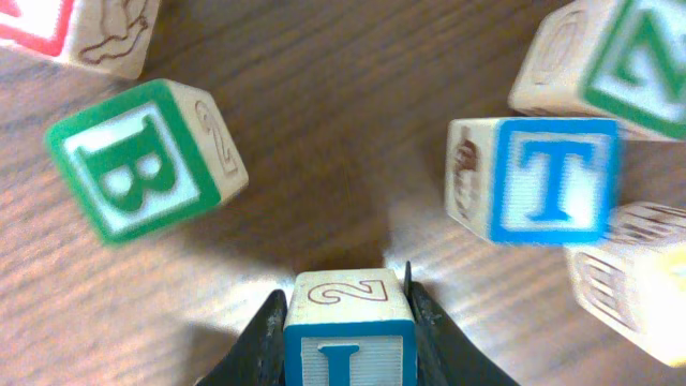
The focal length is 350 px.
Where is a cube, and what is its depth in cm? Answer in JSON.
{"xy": [146, 157], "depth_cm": 7.4}
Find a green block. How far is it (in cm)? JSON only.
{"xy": [635, 82], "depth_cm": 7.7}
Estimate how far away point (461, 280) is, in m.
0.12
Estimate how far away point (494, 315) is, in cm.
12.0
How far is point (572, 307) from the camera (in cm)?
12.1
